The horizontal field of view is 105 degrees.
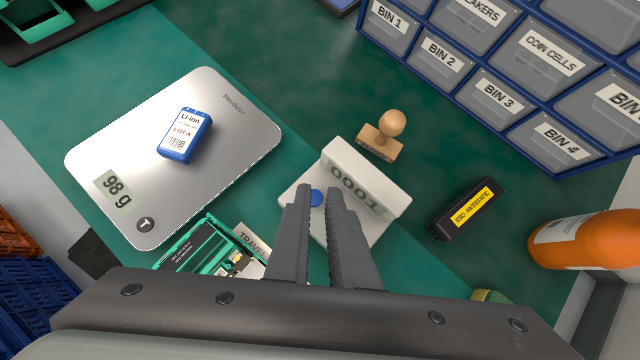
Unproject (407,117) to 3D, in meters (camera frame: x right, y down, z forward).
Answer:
(0.135, -0.097, 0.383)

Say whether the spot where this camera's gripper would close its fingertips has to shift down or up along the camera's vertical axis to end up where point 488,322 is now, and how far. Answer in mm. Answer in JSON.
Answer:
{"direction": "down", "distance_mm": 25}

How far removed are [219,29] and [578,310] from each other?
1625 millimetres

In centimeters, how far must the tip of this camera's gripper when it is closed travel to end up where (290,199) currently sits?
9.4

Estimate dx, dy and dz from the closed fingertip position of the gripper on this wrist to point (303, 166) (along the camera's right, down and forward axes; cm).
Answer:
(-2.1, -3.4, 13.3)

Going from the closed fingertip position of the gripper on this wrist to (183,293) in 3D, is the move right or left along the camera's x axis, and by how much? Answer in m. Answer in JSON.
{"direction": "left", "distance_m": 0.035}

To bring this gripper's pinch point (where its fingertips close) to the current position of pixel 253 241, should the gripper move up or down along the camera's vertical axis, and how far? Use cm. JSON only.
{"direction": "down", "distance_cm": 5.9}

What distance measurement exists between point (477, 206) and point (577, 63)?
180mm

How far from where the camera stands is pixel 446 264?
0.315 metres

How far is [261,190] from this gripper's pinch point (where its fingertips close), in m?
0.139

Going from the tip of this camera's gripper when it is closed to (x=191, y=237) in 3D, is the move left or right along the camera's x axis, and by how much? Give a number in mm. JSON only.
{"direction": "left", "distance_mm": 127}

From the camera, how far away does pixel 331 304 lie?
69 mm

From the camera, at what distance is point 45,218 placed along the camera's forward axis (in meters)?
0.975

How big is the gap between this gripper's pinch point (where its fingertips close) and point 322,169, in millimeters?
108

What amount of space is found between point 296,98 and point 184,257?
259 millimetres

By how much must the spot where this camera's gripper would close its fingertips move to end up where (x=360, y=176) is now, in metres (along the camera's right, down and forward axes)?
(0.045, -0.019, 0.060)

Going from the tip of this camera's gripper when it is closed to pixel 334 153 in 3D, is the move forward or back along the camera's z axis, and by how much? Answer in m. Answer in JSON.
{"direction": "forward", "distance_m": 0.066}

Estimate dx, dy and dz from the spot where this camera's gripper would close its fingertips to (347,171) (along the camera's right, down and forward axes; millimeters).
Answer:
(31, -25, 61)

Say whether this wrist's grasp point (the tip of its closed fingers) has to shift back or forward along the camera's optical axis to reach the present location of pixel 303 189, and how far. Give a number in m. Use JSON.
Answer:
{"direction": "back", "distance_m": 0.021}

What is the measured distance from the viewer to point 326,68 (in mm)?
400
